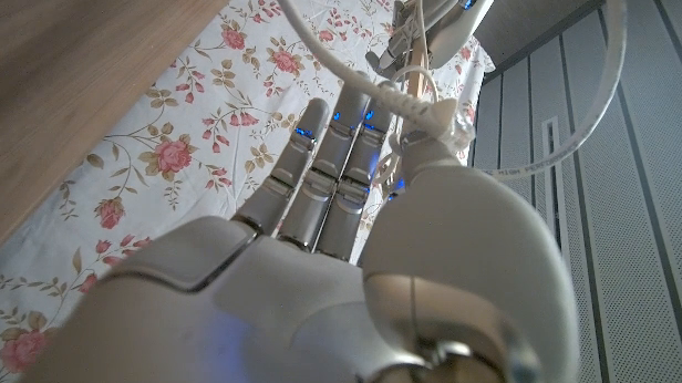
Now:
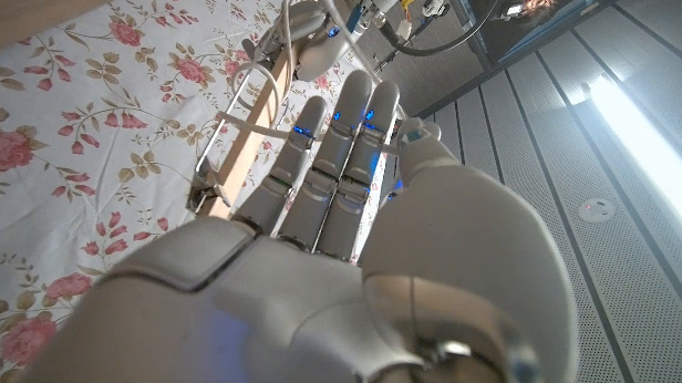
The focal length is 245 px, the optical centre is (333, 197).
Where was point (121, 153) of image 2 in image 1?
[244, 148]
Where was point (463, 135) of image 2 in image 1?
[574, 79]
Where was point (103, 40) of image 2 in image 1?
[219, 49]
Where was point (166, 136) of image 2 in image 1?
[273, 128]
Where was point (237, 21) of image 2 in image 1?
[317, 0]
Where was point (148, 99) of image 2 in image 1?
[257, 96]
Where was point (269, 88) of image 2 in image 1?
moved
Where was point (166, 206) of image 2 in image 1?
hidden
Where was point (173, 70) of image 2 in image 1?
[271, 64]
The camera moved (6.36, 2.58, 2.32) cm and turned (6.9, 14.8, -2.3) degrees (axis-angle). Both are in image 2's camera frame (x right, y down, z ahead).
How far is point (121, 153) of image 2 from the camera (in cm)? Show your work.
Match in image 1: (244, 148)
Lens distortion: small
Corrected for the turn = (244, 148) rotated by (-6.9, -14.8, 2.3) degrees = (167, 168)
Parallax in x = 167 - 121 = 46 px
Pixels from centre = 167 - 333 = -166 px
Depth = (focal length × move right - pixels from centre × move ahead) / parallax = (245 × 6.36 - (-166) × 2.32) / 46 = (1558.2 - (-385.12)) / 46 = 1943.32 / 46 = 42.2 cm
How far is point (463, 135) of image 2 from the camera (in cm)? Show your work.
Match in image 1: (574, 79)
Lens distortion: small, but non-square pixels can throw off triangulation
Estimated depth ≈ 193.2 cm
